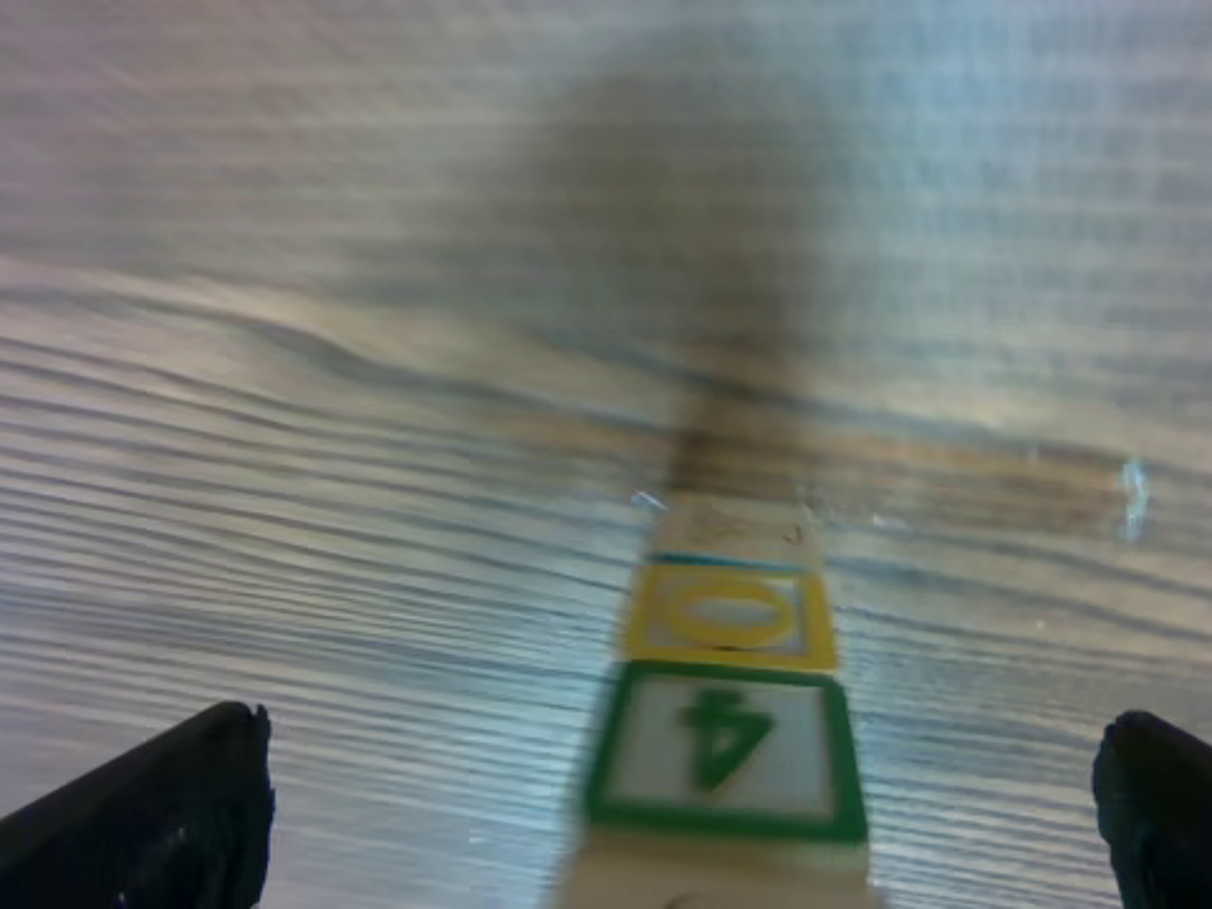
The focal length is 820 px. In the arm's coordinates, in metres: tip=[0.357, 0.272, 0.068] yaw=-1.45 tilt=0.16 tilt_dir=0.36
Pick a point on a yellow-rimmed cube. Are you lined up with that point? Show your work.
Yellow-rimmed cube: at (720, 614)
Spot straight below the gripper: (703, 751)
Offset right in the picture ≈ 0.002 m
Offset up in the picture ≈ 0.005 m
Picture right, in the arm's axes = (cos(yaw), sin(yaw)) = (cos(-1.45), sin(-1.45)) = (0.121, -0.993)
Picture up, in the arm's axes = (-sin(yaw), cos(yaw)) = (0.993, 0.121)
Move = offset right * picture right + offset up * picture up = 0.002 * (0.121, -0.993) + 0.005 * (0.993, 0.121) = (0.005, -0.001) m
New position = tip + move = (0.357, 0.272) + (0.005, -0.001) = (0.362, 0.271) m
Length of the move = sqrt(0.005^2 + (-0.001)^2) = 0.005 m
Lined up (within 0.02 m)? 0.005 < 0.02, so yes
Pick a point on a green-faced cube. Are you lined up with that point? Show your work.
Green-faced cube: at (725, 761)
Spot straight below the gripper: (703, 751)
Offset right in the picture ≈ 0.002 m
Offset up in the picture ≈ 0.004 m
Picture right, in the arm's axes = (cos(yaw), sin(yaw)) = (cos(-1.45), sin(-1.45)) = (0.121, -0.993)
Picture up, in the arm's axes = (-sin(yaw), cos(yaw)) = (0.993, 0.121)
Move = offset right * picture right + offset up * picture up = 0.002 * (0.121, -0.993) + 0.004 * (0.993, 0.121) = (0.004, -0.002) m
New position = tip + move = (0.357, 0.272) + (0.004, -0.002) = (0.361, 0.270) m
Length of the move = sqrt(0.004^2 + (-0.002)^2) = 0.004 m
Lined up (within 0.02 m)? 0.004 < 0.02, so yes
